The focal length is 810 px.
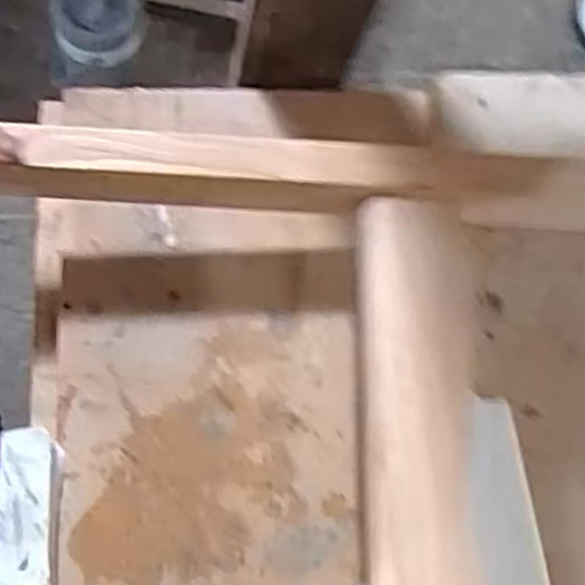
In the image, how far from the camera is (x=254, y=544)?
1.992ft

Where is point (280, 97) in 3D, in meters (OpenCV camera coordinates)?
(-0.014, -0.166, 0.747)

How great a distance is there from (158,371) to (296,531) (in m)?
0.16

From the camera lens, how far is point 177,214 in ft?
2.27

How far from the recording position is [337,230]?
2.269ft

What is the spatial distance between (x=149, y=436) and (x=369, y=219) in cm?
22.9

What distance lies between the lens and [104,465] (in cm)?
60.7

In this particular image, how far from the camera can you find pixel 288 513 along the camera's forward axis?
619 mm

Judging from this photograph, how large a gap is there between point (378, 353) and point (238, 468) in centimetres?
14.7

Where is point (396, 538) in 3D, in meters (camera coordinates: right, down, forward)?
(0.066, 0.160, 0.523)

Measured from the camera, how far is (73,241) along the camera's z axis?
70.3 cm

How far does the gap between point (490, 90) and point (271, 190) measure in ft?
0.84

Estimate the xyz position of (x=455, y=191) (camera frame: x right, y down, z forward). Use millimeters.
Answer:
(110, -66, 605)

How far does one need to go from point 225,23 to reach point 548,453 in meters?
1.29

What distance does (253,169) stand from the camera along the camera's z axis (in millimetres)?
568

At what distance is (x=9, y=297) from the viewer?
1.49 m

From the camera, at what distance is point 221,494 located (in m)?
0.61
